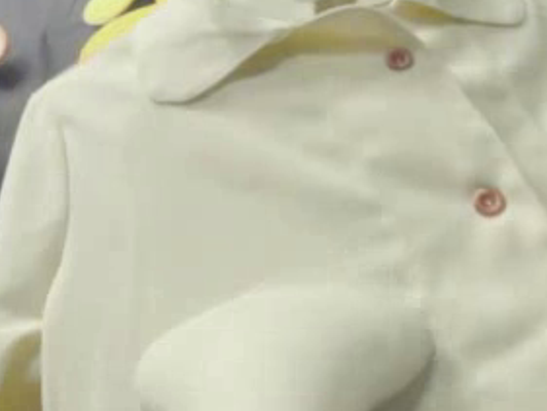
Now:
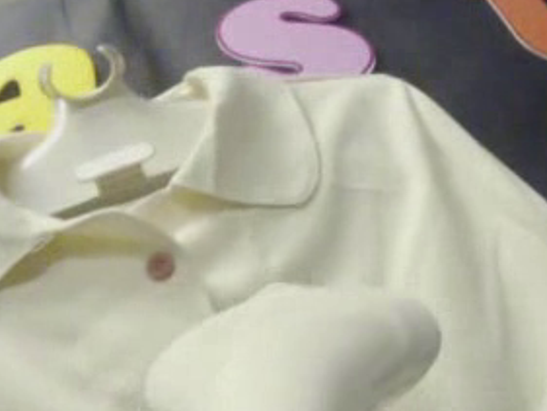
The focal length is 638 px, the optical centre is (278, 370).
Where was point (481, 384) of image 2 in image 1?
out of view
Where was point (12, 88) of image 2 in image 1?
out of view
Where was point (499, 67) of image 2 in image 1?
out of view
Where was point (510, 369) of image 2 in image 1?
out of view
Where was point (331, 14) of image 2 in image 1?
out of view
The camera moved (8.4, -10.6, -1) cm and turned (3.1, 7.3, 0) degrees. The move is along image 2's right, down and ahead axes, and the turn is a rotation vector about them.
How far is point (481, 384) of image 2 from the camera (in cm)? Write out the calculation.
Same point in image 1: out of view, so can't triangulate
Estimated depth ≈ 29.8 cm
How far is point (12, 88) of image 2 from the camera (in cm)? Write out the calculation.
Same point in image 1: out of view, so can't triangulate
Estimated depth ≈ 75.1 cm
